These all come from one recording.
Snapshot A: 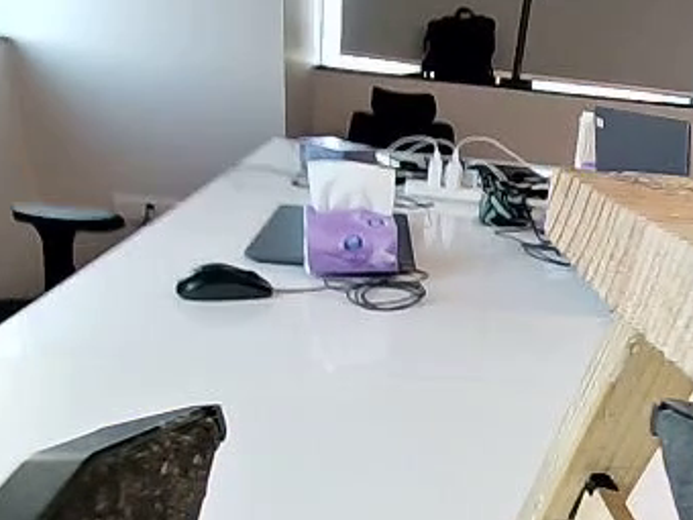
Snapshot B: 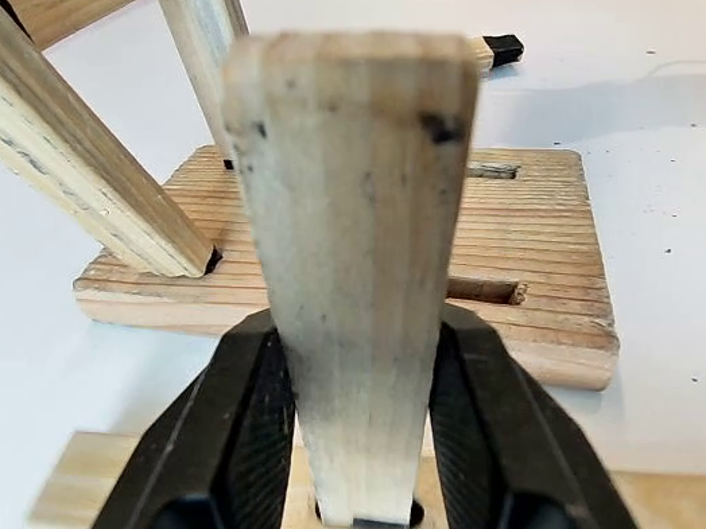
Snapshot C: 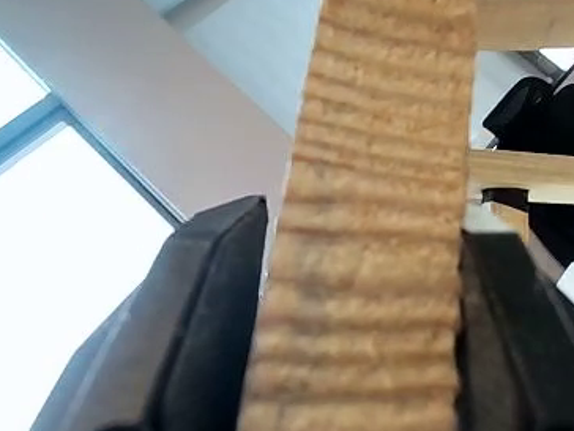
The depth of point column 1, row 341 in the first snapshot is 59 centimetres.
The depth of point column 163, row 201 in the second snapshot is 17 centimetres.
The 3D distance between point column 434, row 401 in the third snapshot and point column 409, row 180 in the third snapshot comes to 3 centimetres.
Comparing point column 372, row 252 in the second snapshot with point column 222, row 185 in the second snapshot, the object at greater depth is point column 222, row 185 in the second snapshot.
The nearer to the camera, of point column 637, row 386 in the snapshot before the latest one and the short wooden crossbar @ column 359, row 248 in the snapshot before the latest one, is the short wooden crossbar @ column 359, row 248 in the snapshot before the latest one.
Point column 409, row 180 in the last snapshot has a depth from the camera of 8 centimetres.
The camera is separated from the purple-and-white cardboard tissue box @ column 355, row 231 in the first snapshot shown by 79 centimetres.
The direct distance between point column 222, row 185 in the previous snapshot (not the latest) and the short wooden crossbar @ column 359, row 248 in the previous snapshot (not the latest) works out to 19 centimetres.
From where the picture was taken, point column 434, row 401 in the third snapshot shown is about 7 centimetres away.
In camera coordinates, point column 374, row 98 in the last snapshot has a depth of 8 centimetres.
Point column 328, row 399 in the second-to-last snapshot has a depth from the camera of 8 centimetres.
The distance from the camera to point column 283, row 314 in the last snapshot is 7 centimetres.
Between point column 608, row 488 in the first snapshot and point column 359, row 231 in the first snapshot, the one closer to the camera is point column 608, row 488 in the first snapshot.
